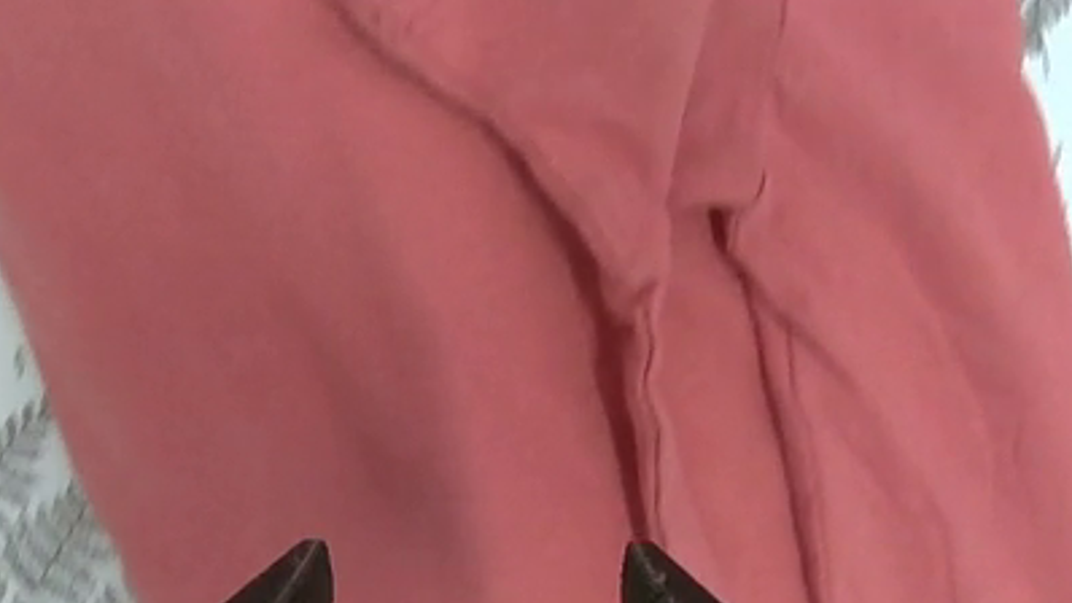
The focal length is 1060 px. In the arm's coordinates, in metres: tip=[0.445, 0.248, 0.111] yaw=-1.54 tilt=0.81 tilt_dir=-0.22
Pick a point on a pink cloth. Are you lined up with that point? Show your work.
Pink cloth: at (510, 170)
Spot straight below the gripper: (380, 480)
Error right in the picture ≈ 0.029 m
Error up in the picture ≈ 0.067 m
Picture right, in the arm's axes = (cos(yaw), sin(yaw)) = (cos(-1.54), sin(-1.54)) = (0.031, -1.000)
Picture up, in the arm's axes = (-sin(yaw), cos(yaw)) = (1.000, 0.031)
Move = error right * picture right + error up * picture up = 0.029 * (0.031, -1.000) + 0.067 * (1.000, 0.031) = (0.068, -0.027) m
Goal = tip + move = (0.445, 0.248) + (0.068, -0.027) = (0.513, 0.221) m
Distance to move = sqrt(0.068^2 + (-0.027)^2) = 0.073 m
Lined up (within 0.02 m)? 0.073 >= 0.02, so no
